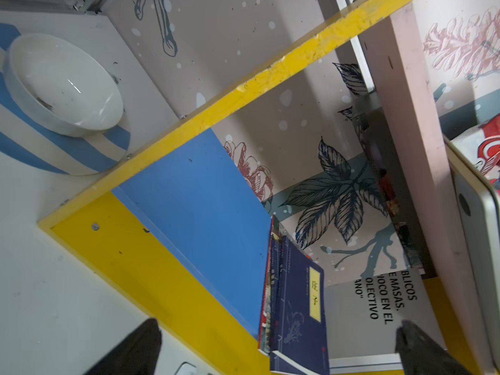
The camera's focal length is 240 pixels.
Relative to my fingers, the white bowl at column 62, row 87 is on my left.
Measured at the fingertips, my distance to the striped plate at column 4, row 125 is three hundred ninety-four millimetres.
Relative to where the jaws point in the wrist view, the white bowl is fifty-eight millimetres up.
